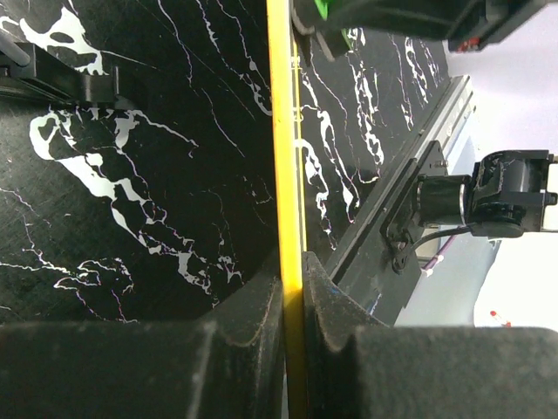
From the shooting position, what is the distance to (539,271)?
0.956m

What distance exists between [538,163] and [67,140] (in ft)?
1.340

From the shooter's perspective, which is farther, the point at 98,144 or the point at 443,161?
the point at 443,161

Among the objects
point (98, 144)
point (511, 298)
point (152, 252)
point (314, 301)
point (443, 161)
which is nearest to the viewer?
point (314, 301)

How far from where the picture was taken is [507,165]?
1.246ft

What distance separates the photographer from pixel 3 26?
0.171 m

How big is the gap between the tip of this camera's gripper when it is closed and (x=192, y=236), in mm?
110

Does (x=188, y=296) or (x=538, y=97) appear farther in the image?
(x=538, y=97)

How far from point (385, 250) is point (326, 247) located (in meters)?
0.114

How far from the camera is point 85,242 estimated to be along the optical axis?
196 mm

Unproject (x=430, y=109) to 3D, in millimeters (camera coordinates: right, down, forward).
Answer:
(215, -141, 523)

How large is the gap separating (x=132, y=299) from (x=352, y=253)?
0.226 m

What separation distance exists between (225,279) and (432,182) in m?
0.310

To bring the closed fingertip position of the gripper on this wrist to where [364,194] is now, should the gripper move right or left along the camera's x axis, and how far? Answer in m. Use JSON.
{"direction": "right", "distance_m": 0.084}

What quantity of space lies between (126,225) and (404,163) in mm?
351

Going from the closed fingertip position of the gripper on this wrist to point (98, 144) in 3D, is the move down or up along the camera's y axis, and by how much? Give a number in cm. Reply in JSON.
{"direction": "up", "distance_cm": 5.3}

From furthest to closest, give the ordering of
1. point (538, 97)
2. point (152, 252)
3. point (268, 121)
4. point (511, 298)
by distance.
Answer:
point (511, 298), point (538, 97), point (268, 121), point (152, 252)

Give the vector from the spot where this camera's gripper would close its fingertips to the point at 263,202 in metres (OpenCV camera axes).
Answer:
(-0.017, -0.024, 0.137)

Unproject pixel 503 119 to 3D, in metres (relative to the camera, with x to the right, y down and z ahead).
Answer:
(0.395, -0.159, 0.639)

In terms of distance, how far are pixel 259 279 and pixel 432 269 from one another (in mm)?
482

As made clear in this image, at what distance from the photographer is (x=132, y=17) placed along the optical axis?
0.698 ft

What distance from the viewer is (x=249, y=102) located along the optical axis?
276 millimetres

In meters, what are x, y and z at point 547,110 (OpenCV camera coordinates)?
(0.441, -0.163, 0.592)

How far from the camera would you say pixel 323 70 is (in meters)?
0.340

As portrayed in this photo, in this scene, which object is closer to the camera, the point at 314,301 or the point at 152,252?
the point at 314,301

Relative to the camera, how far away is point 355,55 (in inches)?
14.95

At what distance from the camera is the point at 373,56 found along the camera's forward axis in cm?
40.6
